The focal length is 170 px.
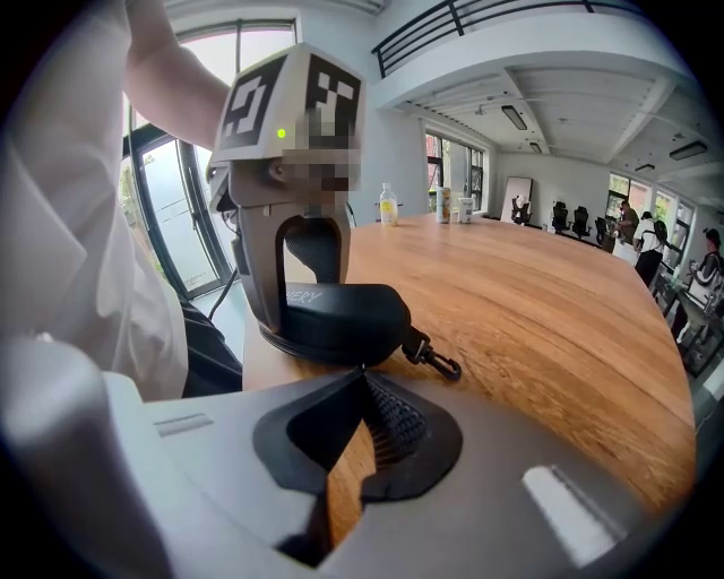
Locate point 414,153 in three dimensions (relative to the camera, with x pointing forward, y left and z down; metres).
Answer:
(2.415, -0.868, -2.269)

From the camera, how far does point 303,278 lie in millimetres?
332

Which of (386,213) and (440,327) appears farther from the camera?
(386,213)

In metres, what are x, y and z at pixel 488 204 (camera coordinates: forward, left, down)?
(3.976, -3.546, -2.360)

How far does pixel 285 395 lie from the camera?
64 millimetres

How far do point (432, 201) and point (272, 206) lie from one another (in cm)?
411.9

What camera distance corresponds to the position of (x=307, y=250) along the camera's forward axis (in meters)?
0.174

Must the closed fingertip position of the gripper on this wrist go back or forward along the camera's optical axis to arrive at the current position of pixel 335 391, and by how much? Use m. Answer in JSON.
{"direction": "back", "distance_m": 0.031}

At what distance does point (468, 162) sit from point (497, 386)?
5421 mm

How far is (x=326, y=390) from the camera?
7.5 centimetres

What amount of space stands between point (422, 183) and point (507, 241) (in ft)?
9.844

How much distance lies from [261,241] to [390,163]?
2951 mm

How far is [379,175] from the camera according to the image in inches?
91.13

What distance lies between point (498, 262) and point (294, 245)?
362 millimetres

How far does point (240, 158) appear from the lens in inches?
2.42

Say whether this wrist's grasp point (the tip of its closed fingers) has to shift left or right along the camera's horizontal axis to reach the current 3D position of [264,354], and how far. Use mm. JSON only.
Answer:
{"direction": "left", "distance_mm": 103}

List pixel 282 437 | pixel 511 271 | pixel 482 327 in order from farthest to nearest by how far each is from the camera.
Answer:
pixel 511 271
pixel 482 327
pixel 282 437

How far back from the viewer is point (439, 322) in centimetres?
18.3

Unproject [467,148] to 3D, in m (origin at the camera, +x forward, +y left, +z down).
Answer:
(3.312, -2.698, -3.580)

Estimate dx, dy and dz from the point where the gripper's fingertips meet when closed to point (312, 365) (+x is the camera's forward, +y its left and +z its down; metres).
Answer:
(0.044, 0.041, 0.021)

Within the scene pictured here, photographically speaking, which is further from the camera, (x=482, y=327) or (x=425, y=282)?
(x=425, y=282)

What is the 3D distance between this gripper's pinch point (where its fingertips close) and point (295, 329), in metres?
0.052

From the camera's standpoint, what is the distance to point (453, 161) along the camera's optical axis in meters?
3.284

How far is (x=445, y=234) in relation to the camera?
488 millimetres

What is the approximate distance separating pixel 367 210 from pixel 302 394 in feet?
8.789

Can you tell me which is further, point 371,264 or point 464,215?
point 464,215

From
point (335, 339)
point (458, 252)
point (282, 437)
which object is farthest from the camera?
point (458, 252)
